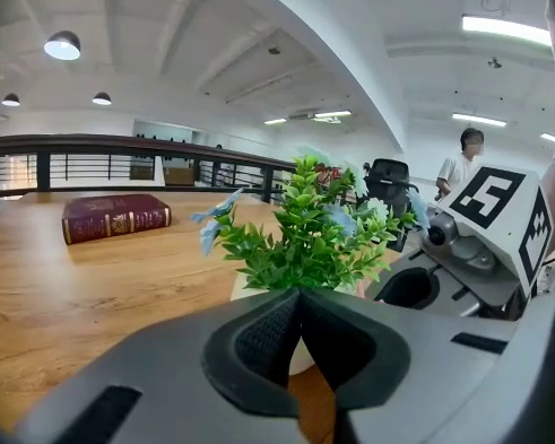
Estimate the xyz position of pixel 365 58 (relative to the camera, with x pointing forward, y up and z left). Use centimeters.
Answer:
(142.6, 209.3, -107.0)

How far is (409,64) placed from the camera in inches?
70.69

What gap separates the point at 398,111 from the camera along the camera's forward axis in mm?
2638

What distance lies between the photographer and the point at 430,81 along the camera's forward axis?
6.409ft

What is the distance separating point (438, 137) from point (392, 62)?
8.282 feet

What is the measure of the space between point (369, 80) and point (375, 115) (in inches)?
29.34

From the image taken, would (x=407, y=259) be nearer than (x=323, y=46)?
Yes

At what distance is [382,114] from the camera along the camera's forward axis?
6.994ft

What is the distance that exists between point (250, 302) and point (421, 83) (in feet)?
15.04

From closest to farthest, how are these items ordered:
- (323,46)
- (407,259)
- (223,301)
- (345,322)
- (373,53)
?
(345,322)
(407,259)
(223,301)
(323,46)
(373,53)

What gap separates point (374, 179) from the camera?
1169mm

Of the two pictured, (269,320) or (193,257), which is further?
(193,257)

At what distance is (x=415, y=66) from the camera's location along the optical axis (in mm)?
1760

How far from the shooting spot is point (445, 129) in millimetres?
2813

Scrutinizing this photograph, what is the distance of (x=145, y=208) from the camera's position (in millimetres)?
327

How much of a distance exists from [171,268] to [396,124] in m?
4.15

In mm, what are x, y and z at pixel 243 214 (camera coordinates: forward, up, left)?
(569, 26, 113)
